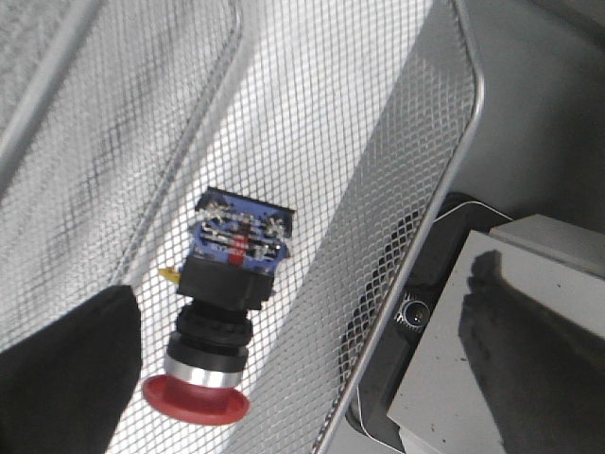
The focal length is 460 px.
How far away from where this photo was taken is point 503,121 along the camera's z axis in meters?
1.135

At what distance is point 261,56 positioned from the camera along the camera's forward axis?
0.924 feet

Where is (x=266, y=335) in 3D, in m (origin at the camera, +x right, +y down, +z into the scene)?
(-0.023, 0.079, 0.283)

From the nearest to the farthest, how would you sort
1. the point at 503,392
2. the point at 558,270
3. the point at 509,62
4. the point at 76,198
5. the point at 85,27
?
the point at 503,392 → the point at 85,27 → the point at 76,198 → the point at 558,270 → the point at 509,62

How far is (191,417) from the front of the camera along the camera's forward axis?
0.515ft

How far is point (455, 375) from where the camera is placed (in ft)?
2.838

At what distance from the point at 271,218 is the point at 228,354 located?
0.050m

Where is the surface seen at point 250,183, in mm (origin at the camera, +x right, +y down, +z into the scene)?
(-32, -14, 282)

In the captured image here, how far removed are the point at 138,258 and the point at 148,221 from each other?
2.4 centimetres

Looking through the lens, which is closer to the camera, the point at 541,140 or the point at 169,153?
the point at 169,153

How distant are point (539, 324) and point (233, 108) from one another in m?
0.230

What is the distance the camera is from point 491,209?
1013mm

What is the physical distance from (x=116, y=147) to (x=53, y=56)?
0.159 metres

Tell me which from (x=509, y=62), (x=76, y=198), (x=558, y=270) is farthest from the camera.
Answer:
(x=509, y=62)

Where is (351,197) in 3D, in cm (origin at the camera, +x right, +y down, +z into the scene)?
(3.0, -0.5, 29.2)

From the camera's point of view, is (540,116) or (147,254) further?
(540,116)

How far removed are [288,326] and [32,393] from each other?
0.222 meters

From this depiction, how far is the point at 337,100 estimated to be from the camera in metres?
0.287

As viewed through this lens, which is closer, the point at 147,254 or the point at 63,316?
the point at 63,316

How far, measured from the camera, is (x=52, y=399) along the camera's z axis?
0.239 ft

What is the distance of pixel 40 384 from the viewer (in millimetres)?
69

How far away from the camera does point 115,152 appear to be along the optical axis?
0.273 m

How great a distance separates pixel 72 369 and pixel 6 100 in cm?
8.9
